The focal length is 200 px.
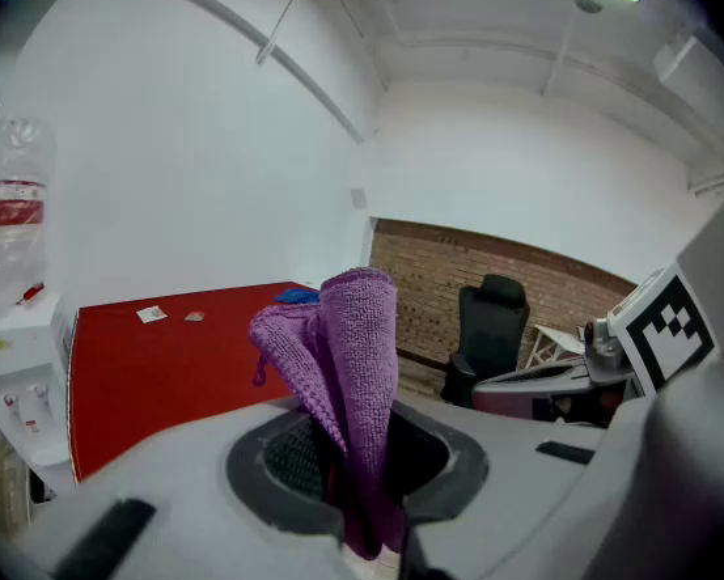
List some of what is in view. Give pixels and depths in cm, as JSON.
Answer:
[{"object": "cloth", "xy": [355, 360], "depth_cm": 8.1}]

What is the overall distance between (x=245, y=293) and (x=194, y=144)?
75.9 centimetres

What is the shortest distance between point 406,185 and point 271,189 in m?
1.361

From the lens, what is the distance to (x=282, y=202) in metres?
1.138

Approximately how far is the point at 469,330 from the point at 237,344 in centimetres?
129.0

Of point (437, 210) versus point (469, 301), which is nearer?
point (469, 301)

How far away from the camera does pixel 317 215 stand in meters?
1.484

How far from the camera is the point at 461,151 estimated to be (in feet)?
5.240

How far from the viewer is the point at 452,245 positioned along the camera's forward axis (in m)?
1.889

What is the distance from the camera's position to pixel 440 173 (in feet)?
5.609

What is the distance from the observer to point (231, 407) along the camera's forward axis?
0.954 feet

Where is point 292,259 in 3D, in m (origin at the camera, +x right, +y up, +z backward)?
(-0.498, 0.219, -1.362)

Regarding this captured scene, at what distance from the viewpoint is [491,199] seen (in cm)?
156.0

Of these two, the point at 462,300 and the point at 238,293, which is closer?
the point at 238,293

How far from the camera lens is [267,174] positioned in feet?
3.230

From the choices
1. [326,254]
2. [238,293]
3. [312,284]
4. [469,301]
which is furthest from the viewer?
[326,254]

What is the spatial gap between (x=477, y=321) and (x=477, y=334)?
87mm

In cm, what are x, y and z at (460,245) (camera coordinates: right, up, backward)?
(98.6, 44.7, -185.7)
